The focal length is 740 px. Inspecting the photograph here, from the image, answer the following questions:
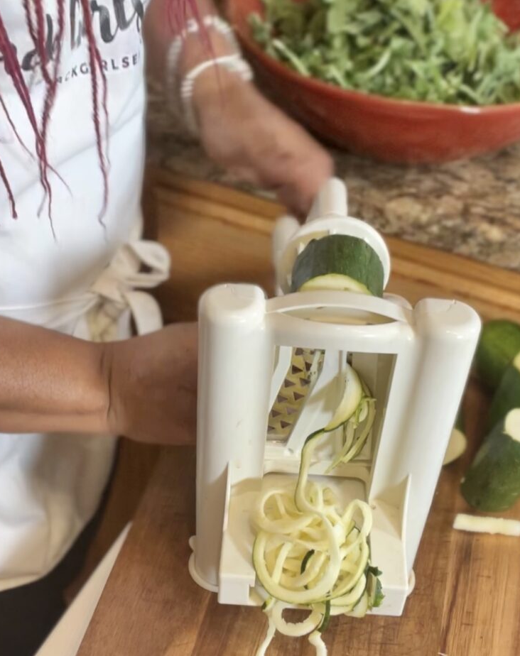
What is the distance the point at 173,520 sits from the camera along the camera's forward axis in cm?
65

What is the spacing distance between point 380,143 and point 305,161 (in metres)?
0.11

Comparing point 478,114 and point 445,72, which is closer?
point 478,114

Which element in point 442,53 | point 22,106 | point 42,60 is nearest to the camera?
point 42,60

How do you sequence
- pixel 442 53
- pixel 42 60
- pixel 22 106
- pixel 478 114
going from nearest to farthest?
pixel 42 60
pixel 22 106
pixel 478 114
pixel 442 53

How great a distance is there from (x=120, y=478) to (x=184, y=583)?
1.16 ft

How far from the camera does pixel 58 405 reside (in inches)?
23.4

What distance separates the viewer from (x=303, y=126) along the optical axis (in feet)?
3.00

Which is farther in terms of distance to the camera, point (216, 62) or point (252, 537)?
point (216, 62)

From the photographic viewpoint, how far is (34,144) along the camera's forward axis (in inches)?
24.8

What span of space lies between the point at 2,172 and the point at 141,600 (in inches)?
13.4

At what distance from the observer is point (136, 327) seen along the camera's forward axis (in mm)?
829

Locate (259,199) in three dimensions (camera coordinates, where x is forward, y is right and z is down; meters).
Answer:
(0.85, 0.00, -0.15)

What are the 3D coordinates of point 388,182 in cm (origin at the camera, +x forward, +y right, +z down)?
(87, 15, -17)

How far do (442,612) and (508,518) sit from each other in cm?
13

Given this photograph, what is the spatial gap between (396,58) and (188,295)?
388mm

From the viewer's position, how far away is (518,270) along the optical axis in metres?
0.79

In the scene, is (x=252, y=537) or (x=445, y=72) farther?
(x=445, y=72)

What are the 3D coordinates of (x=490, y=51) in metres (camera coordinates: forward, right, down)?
(0.90, 0.28, -0.34)

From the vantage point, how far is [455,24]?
2.98 ft

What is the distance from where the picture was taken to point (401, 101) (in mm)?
765

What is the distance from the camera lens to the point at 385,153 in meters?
0.85

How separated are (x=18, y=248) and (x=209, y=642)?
37 centimetres
